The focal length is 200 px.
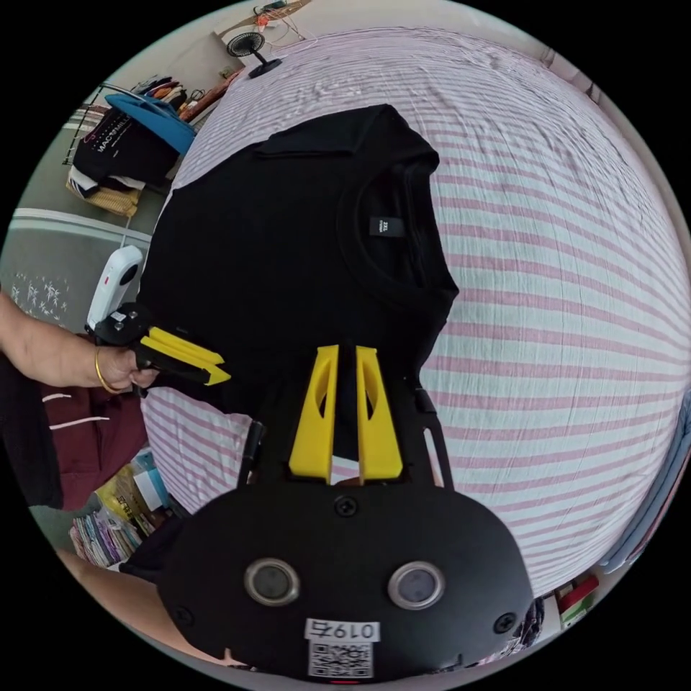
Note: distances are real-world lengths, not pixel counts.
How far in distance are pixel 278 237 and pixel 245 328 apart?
0.156 metres

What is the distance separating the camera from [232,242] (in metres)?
0.310

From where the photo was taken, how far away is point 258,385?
11.60 inches

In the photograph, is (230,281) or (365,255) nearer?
(365,255)

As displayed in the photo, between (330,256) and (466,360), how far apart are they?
0.225 metres

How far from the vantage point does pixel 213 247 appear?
0.326 metres

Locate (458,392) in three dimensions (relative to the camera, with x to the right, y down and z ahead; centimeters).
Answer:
(13.8, 5.2, 22.7)

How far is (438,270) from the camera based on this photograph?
0.220 metres

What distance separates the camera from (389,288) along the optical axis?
23.8 centimetres

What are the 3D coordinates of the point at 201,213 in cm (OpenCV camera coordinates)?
(-36.0, -33.5, 34.4)

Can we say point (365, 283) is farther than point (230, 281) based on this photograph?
No

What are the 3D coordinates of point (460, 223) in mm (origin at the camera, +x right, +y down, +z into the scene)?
(148, -169, 212)

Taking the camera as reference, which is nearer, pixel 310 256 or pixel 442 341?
pixel 442 341

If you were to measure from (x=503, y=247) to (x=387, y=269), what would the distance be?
162mm

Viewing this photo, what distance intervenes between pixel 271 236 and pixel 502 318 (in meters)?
0.358

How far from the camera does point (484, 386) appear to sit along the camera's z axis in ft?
0.705

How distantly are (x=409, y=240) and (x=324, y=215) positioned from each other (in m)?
0.132

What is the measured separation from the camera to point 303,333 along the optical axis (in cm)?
27.4

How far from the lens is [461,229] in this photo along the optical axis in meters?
0.213

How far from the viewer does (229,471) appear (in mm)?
334

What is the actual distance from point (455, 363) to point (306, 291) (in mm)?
219

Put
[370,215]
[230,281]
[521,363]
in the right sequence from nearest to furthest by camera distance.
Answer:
[521,363], [370,215], [230,281]

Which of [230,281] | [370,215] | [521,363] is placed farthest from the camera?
[230,281]
